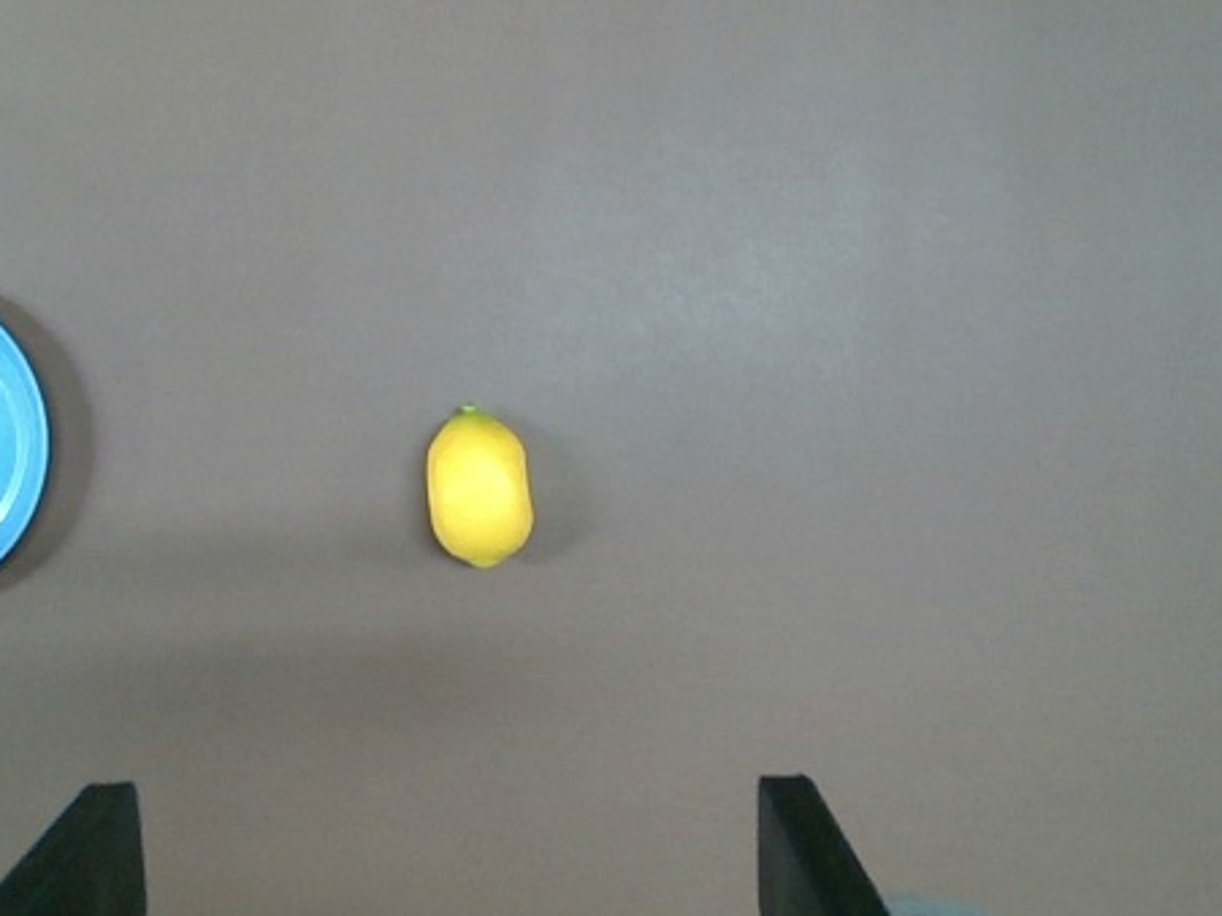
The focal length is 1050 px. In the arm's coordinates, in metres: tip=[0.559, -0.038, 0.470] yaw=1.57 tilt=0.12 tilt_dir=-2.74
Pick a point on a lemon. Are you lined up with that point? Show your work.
Lemon: at (475, 467)
Going straight down, the gripper lands at: (531, 509)
Gap right in the picture ~ -0.030 m
Gap up in the picture ~ 0.025 m
Picture right, in the arm's axes = (cos(yaw), sin(yaw)) = (cos(1.57), sin(1.57)) = (0.001, 1.000)
Picture up, in the arm's axes = (-sin(yaw), cos(yaw)) = (-1.000, 0.001)
Move = gap right * picture right + gap up * picture up = -0.030 * (0.001, 1.000) + 0.025 * (-1.000, 0.001) = (-0.025, -0.030) m
Target = tip + move = (0.559, -0.038) + (-0.025, -0.030) = (0.534, -0.068) m
Length of the move = sqrt((-0.025)**2 + (-0.030)**2) = 0.039 m
Lined up (within 0.02 m)? 0.039 >= 0.02, so no
